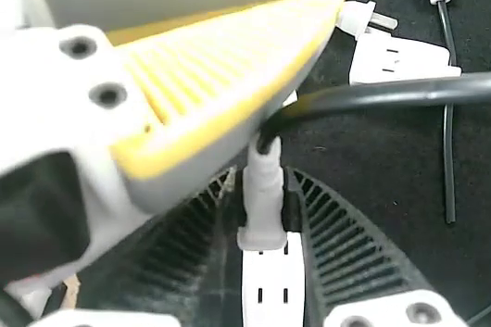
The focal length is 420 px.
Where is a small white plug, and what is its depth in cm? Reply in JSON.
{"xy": [357, 14], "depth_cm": 23.9}
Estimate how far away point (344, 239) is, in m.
0.10
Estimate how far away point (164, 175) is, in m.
0.07
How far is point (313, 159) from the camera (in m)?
0.24
